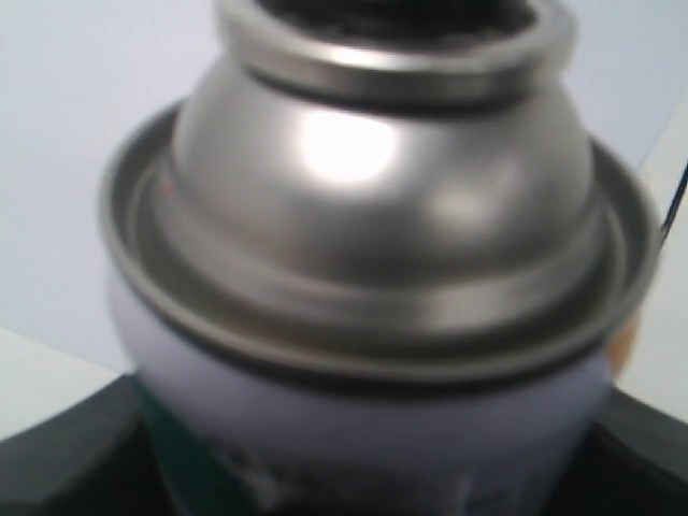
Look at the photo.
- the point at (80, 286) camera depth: 7.1 in
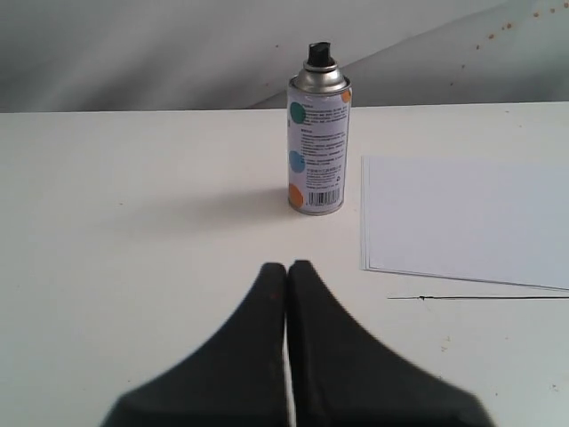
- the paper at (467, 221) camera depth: 17.4 in
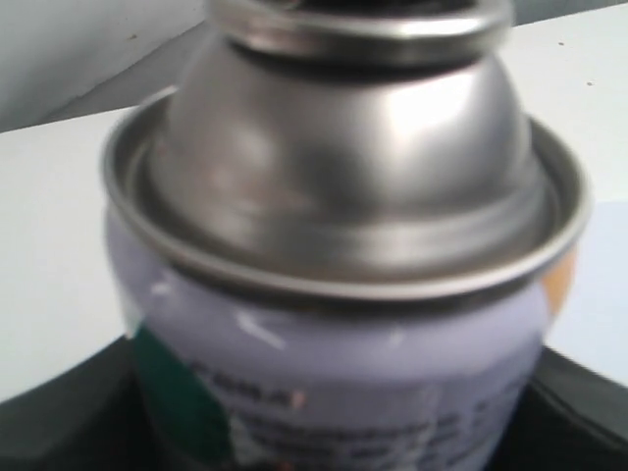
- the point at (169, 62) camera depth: 20.0 in
